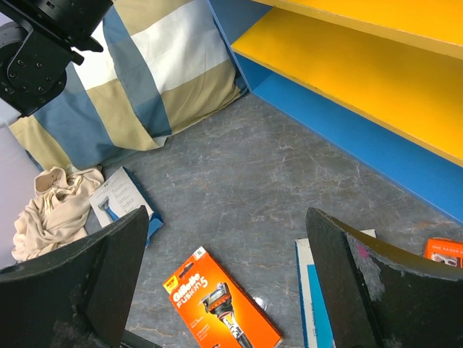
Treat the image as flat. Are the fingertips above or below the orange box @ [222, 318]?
above
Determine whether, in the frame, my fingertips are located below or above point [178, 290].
above
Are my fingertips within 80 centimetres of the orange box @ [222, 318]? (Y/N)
Y
